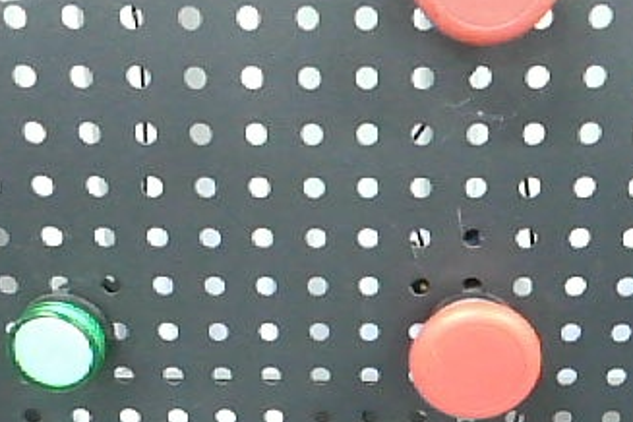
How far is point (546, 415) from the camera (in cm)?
31.0
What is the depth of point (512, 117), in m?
0.269
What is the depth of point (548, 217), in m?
0.280
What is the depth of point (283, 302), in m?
0.296
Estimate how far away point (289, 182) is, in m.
0.278
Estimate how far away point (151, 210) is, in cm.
28.1
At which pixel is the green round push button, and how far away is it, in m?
(53, 343), 0.287 m
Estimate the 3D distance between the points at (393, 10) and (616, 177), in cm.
7.9
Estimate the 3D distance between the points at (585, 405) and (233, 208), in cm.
12.8
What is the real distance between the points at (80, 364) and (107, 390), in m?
0.020
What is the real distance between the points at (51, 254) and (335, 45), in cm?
10.8
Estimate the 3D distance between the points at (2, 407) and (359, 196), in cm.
13.9
